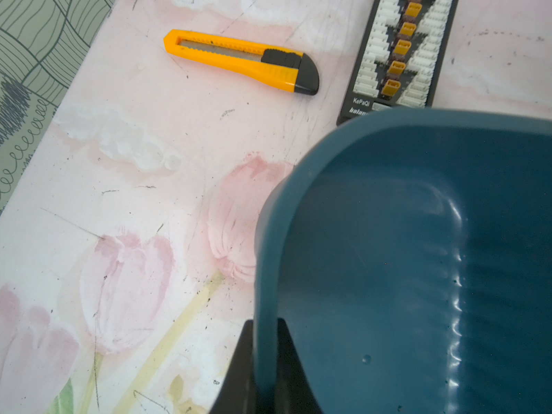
Of the spot at pixel <245, 369> and the spot at pixel <228, 272>, which sits deeper in the scene?
=> The spot at pixel <228, 272>
How far off is the spot at pixel <504, 392> from the spot at pixel <120, 228>? Give it in m.
=> ~0.304 m
Is the spot at pixel <120, 228> farther from the camera than the spot at pixel <504, 392>, or is it the other way around?
=> The spot at pixel <120, 228>
So how far away from us is the spot at pixel <403, 50> in this picture? Give it in m.
=> ~0.198 m
how far between the spot at pixel <228, 272> and the spot at pixel <86, 312>
Give it in m.
=> ~0.135 m
I want to know how far the spot at pixel <403, 50> is from the spot at pixel <432, 97>. Give it in m.
=> ~0.045 m
